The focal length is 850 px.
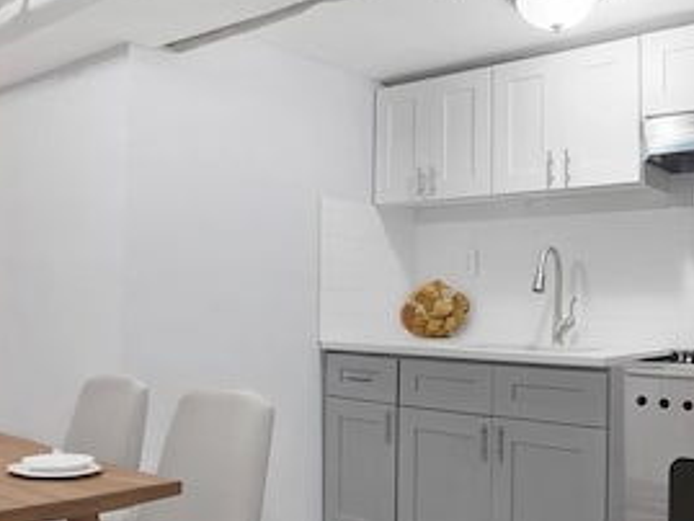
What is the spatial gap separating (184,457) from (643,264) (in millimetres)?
1998

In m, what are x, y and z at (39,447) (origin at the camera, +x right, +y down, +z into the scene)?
(-0.95, 0.59, 2.72)

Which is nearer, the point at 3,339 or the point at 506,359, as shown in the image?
the point at 506,359

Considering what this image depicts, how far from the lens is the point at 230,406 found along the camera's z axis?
8.56 ft

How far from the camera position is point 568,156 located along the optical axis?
333cm

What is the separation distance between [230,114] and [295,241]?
0.59 meters

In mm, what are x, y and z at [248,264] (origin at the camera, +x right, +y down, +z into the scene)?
(-392, 19, 3519)

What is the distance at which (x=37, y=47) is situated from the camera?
3379 mm

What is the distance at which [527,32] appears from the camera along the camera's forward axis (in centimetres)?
332

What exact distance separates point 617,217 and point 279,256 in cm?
144

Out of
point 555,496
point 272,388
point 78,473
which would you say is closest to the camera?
point 78,473

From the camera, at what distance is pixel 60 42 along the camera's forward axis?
10.9 feet

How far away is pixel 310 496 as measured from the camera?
12.0ft

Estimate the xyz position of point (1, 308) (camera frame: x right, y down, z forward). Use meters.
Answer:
(-1.50, 0.21, 3.83)

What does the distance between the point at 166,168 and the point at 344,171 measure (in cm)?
92

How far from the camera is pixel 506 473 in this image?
3106 millimetres

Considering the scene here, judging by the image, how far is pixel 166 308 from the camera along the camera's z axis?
326 centimetres

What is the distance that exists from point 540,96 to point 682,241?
82 centimetres

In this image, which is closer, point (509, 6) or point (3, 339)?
point (509, 6)

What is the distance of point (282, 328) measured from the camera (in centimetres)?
363

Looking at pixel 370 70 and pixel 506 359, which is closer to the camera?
pixel 506 359

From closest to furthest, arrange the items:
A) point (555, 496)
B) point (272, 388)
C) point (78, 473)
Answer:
point (78, 473), point (555, 496), point (272, 388)

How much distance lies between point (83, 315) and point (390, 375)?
1.22 metres
